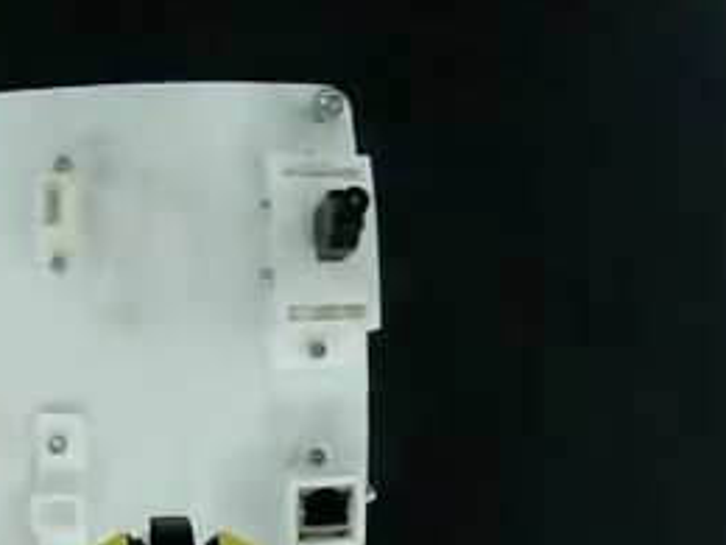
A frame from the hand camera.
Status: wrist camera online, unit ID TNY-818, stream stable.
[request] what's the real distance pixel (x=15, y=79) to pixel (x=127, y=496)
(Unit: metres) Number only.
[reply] 0.147
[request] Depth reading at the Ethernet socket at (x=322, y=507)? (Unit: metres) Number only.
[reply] 0.159
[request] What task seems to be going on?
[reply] The gripper seems to be working at a board of connectors, perhaps to plug something in or unplug it.
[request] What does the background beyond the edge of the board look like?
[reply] Plain and nearly black
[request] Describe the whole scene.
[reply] A white board with rounded corners fills the left half of the view, with several white fixtures and small metal screws on it. One fixture on its right side holds a dark part, and below that is a socket with a square dark opening. The tips of a gripper with yellow parts show at the bottom edge, and the area around the board is almost black.
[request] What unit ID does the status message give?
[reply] TNY-818
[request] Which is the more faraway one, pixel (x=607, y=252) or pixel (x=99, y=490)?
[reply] pixel (x=607, y=252)
